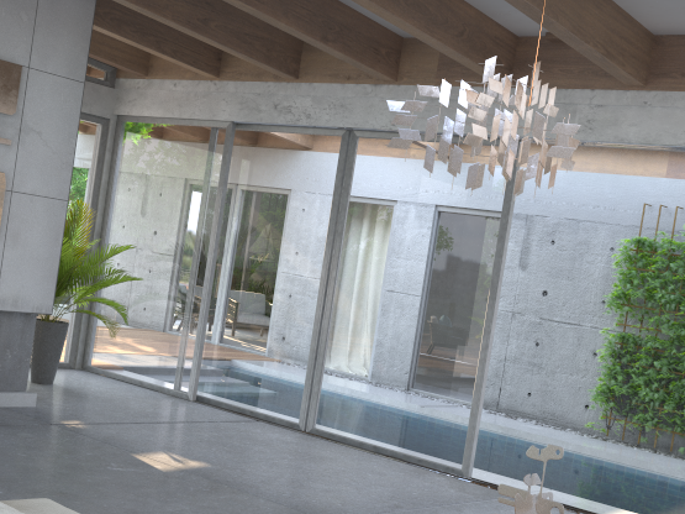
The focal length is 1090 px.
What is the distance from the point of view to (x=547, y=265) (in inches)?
517

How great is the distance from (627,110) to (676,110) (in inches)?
15.4

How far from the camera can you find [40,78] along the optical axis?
29.5 ft

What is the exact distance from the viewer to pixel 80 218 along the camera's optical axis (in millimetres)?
10677

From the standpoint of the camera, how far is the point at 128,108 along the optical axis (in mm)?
11830

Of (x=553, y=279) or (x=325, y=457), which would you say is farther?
(x=553, y=279)

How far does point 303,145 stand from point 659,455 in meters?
5.11

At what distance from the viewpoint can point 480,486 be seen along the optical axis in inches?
330

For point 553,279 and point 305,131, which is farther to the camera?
point 553,279

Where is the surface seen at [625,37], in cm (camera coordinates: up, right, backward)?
(151, 194, -748)

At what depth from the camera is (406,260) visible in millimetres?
9296

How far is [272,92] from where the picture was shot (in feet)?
34.0

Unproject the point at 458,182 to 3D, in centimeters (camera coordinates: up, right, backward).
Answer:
(61, 96, -902)

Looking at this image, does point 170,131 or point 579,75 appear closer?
point 579,75

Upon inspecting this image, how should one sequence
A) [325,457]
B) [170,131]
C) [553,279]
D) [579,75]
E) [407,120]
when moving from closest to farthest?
[407,120]
[579,75]
[325,457]
[170,131]
[553,279]

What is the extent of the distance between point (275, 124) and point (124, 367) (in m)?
3.11

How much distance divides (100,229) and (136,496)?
585 cm

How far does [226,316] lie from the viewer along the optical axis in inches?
422

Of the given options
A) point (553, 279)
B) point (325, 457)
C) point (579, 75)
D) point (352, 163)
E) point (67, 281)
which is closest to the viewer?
point (579, 75)

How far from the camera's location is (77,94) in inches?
364

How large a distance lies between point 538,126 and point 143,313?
25.5 feet

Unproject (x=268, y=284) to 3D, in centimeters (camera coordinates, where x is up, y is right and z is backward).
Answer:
(-26, -69, -1038)

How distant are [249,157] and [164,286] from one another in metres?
1.62
